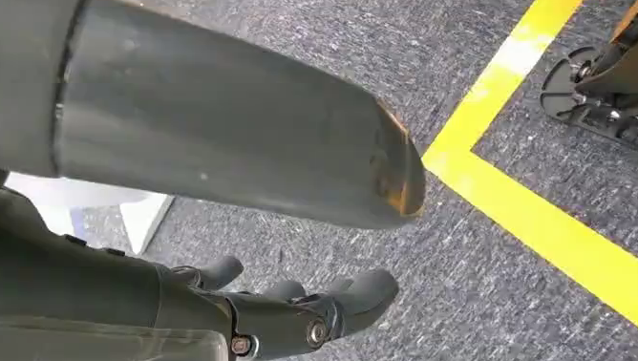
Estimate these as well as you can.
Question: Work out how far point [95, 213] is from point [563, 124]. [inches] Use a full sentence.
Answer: The 3D distance between point [95, 213] and point [563, 124] comes to 57.7 inches.

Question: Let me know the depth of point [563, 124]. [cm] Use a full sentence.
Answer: The z-distance from the camera to point [563, 124] is 59.7 centimeters.

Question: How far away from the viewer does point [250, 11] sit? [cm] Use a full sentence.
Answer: Measured from the camera, point [250, 11] is 118.4 centimeters away.

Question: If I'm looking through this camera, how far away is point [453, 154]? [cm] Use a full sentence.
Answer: Point [453, 154] sits 69.2 centimeters from the camera.

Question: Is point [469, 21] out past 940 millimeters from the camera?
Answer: No.

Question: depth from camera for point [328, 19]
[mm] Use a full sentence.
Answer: Along the camera's viewing axis, point [328, 19] is 973 millimeters out.

